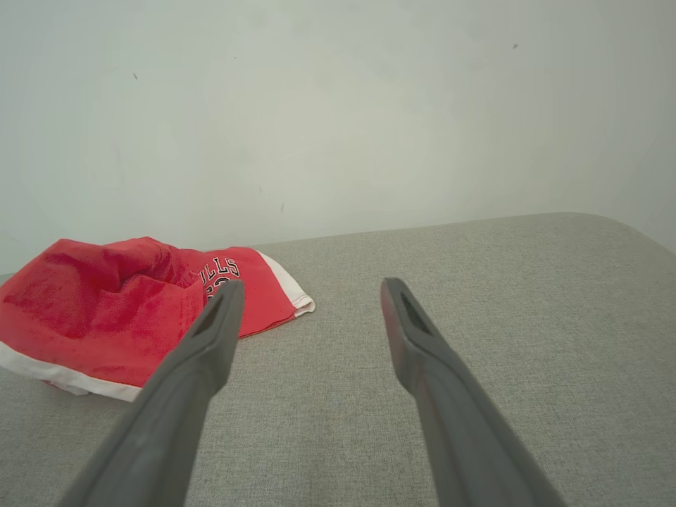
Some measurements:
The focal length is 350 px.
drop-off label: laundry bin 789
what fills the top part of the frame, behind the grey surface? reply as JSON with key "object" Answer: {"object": "wall"}
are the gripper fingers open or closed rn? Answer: open
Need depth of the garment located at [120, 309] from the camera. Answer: 27.4 cm
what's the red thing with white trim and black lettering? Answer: It's a piece of sports clothing, probably a jersey or shorts.
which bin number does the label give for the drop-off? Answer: bin 789
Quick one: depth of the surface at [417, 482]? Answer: 18.5 cm
